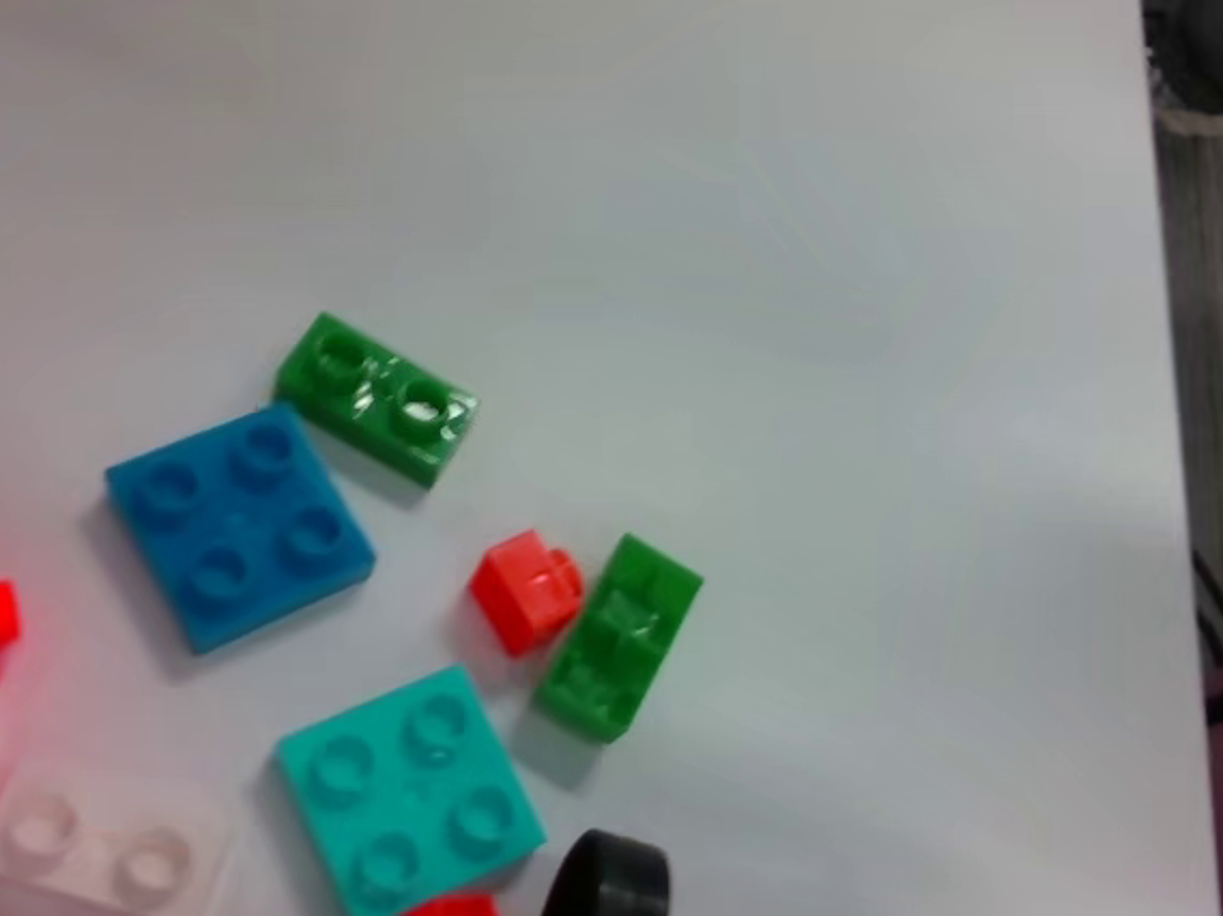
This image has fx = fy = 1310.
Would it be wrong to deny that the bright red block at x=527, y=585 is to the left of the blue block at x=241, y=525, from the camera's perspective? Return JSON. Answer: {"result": "no"}
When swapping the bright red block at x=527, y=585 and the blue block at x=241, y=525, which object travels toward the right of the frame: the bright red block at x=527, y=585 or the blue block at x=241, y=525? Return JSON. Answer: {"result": "the blue block"}
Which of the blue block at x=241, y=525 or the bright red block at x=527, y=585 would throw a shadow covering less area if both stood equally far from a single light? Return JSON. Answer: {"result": "the bright red block"}
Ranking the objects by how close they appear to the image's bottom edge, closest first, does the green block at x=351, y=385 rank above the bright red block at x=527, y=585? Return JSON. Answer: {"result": "no"}
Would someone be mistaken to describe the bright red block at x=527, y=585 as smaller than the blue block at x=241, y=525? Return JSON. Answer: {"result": "no"}
